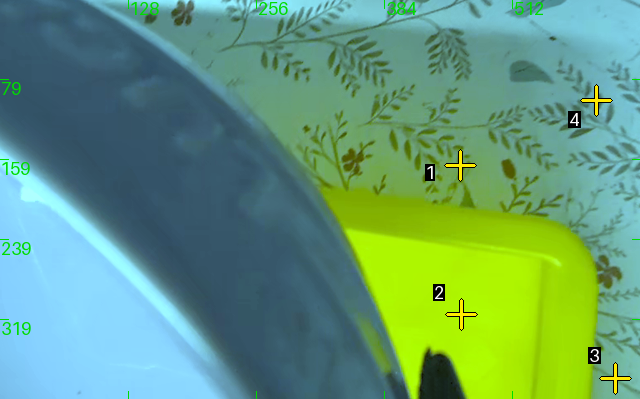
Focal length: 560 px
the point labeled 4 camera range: 27 cm.
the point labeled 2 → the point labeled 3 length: 8 cm.
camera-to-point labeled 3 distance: 27 cm.
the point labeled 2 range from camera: 29 cm.
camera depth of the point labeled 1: 29 cm.
